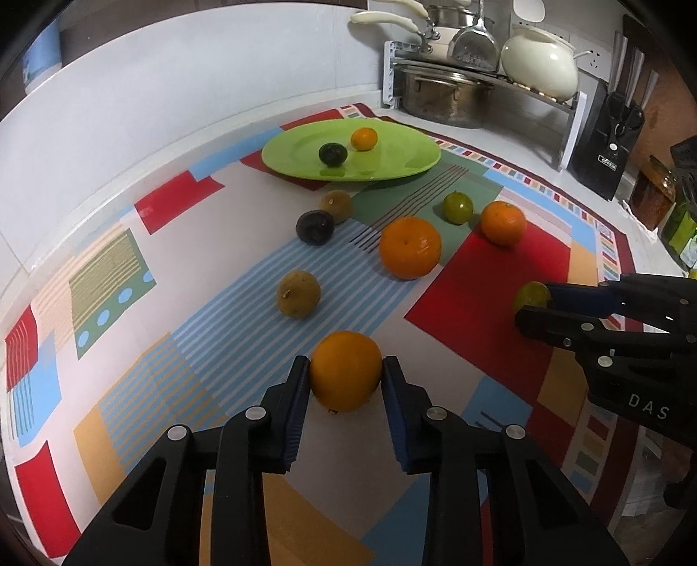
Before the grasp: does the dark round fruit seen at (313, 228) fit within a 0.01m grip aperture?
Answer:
no
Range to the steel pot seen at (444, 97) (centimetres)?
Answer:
38.0cm
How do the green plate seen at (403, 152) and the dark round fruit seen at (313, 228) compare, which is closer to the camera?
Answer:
the dark round fruit
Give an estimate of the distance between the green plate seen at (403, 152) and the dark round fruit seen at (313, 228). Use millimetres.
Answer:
200mm
